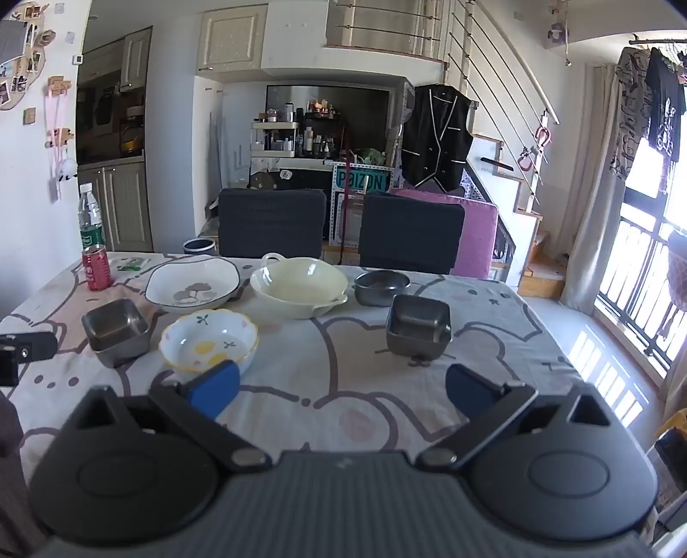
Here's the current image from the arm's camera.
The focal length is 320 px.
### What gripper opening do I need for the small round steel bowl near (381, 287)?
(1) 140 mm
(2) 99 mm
2

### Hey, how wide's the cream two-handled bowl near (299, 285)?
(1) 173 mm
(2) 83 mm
1

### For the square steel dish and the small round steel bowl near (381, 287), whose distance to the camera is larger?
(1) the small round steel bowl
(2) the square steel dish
1

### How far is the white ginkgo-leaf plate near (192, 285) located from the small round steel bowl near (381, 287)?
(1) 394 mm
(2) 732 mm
1

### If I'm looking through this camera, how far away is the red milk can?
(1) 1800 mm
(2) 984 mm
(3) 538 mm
3

